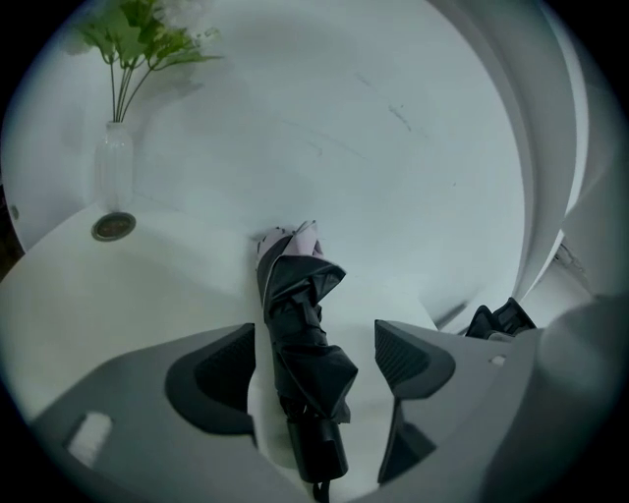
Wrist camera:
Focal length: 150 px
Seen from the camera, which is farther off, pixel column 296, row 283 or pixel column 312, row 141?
pixel column 312, row 141

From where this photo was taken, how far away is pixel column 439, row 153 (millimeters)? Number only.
180

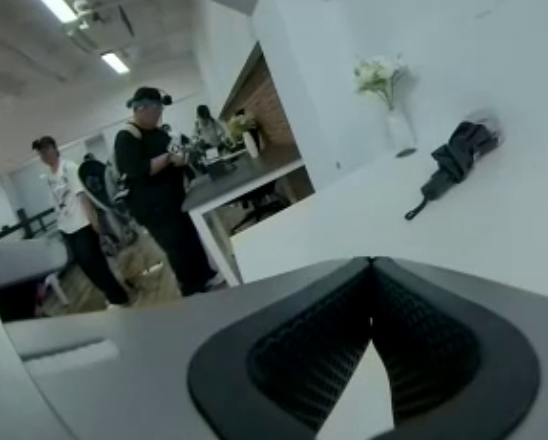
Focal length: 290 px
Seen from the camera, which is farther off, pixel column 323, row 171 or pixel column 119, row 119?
pixel column 119, row 119

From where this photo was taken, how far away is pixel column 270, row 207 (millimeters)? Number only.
3185

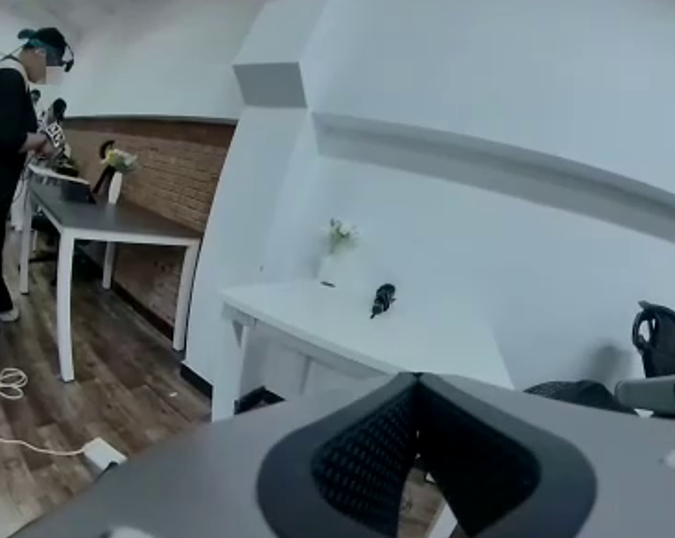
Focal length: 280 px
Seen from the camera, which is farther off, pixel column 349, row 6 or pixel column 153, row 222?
pixel column 153, row 222

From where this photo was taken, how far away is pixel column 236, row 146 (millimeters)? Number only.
1309

